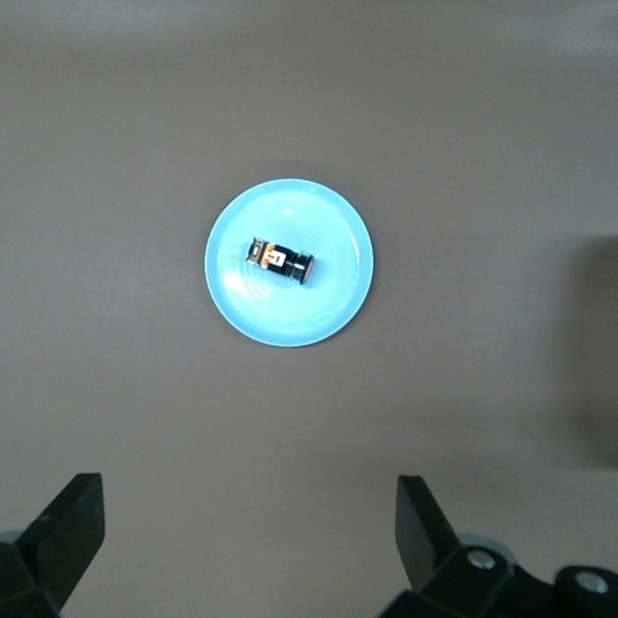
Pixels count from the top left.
From the wrist cam's viewpoint, getting the tool on the light blue plate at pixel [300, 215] means going up.
To center on the light blue plate, the arm must translate right.
